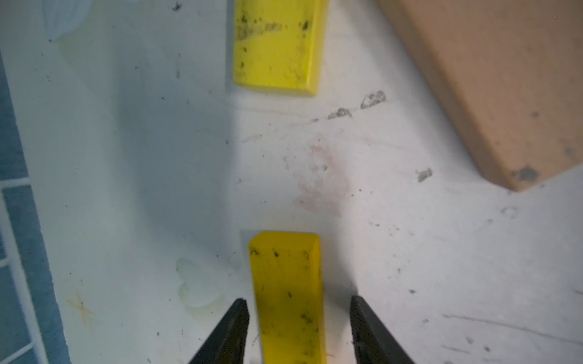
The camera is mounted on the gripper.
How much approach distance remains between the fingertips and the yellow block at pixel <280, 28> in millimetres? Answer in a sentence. That'd be 20 mm.
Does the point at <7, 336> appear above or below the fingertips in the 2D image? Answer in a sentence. In the 2D image, the point at <7, 336> is below the fingertips.
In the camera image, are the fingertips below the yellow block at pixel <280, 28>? Yes.
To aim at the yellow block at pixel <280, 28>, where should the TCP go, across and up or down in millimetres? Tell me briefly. Just 5 mm to the left and 102 mm up.
